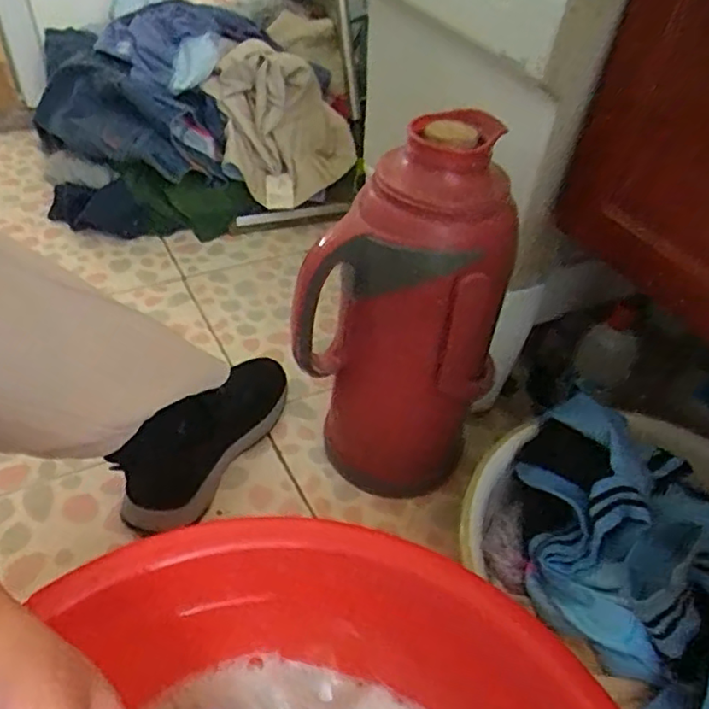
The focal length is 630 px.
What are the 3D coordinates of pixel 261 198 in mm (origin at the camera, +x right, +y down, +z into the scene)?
(-138, -231, 936)

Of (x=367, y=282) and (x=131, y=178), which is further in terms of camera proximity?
(x=131, y=178)

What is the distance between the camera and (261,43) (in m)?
0.923

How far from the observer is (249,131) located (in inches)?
36.39

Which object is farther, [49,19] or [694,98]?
[49,19]

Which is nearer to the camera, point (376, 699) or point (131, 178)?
point (376, 699)

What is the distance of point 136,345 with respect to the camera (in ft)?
1.564

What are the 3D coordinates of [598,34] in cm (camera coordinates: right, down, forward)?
(19.0, -24.9, 49.1)

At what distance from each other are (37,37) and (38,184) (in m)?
0.235

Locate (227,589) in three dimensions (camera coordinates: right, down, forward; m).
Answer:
(-0.090, 0.167, 0.446)

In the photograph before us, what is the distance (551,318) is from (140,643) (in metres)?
0.519

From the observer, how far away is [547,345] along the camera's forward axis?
72.5 cm

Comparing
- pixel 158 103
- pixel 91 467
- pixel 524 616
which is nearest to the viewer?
pixel 524 616

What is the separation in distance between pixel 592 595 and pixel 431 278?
0.265m

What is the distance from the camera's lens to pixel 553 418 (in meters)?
0.548

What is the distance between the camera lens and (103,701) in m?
0.293

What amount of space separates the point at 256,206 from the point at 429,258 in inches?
20.80

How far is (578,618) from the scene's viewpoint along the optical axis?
0.469 meters

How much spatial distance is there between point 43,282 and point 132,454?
199 mm

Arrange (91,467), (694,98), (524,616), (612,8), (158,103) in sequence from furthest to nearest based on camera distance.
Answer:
1. (158,103)
2. (91,467)
3. (694,98)
4. (612,8)
5. (524,616)

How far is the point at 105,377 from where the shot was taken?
0.470m

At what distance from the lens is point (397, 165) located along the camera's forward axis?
1.543ft

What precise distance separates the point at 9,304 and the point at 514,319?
18.84 inches
